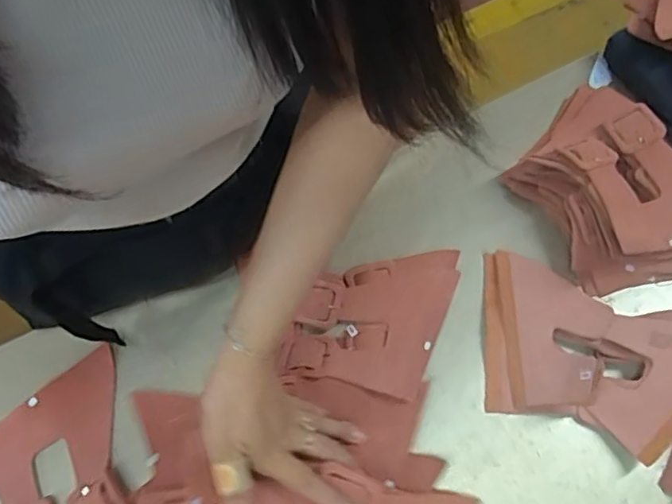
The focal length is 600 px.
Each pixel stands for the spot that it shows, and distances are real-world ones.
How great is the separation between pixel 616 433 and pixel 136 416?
0.44 meters

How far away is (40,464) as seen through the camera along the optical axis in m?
0.57

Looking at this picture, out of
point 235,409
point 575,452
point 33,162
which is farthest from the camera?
point 575,452

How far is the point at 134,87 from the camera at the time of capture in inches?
10.05

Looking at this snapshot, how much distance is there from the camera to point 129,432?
57.5cm

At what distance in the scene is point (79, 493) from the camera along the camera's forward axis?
54.6 centimetres

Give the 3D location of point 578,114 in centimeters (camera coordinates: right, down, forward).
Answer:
(27.3, -15.5, 65.1)

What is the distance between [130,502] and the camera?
0.54 m

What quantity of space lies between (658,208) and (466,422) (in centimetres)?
27.7

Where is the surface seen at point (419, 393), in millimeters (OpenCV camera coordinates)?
(77, 130, 543)

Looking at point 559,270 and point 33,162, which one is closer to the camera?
point 33,162

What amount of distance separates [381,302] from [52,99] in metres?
0.40

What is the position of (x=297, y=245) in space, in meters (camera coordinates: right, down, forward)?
(-0.025, -0.005, 0.415)

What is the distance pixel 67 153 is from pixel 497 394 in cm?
43.7

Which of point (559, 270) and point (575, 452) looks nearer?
point (575, 452)

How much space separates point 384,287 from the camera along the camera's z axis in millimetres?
597

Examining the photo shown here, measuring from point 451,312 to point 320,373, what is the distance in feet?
0.48

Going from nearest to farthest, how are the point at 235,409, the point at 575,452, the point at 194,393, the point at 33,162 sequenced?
the point at 33,162 → the point at 235,409 → the point at 575,452 → the point at 194,393

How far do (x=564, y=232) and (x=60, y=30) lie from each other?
501 mm

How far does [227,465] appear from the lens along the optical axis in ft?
1.35

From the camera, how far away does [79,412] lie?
0.58m

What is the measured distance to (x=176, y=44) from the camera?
25.1 cm

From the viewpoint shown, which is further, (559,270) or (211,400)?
(559,270)
